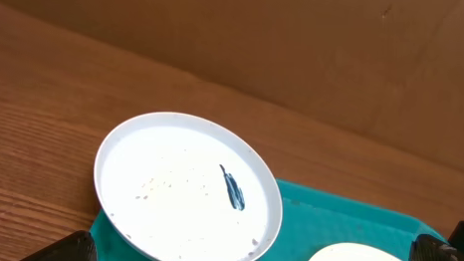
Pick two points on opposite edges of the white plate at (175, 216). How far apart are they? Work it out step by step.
True span ≈ 17.6 cm
Edges: (100, 149), (275, 237)
Span in the image = √((275 − 100)² + (237 − 149)²) = 196 px
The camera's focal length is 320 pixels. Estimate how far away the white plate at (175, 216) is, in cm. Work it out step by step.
Depth = focal length × true span ÷ span in the image = 320 × 17.6 ÷ 196 = 28.7 cm
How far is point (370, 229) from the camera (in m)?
0.399
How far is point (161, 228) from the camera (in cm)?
27.4
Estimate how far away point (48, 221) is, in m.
0.255
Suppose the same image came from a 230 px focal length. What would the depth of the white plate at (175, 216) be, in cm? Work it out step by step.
Depth = focal length × true span ÷ span in the image = 230 × 17.6 ÷ 196 = 20.7 cm
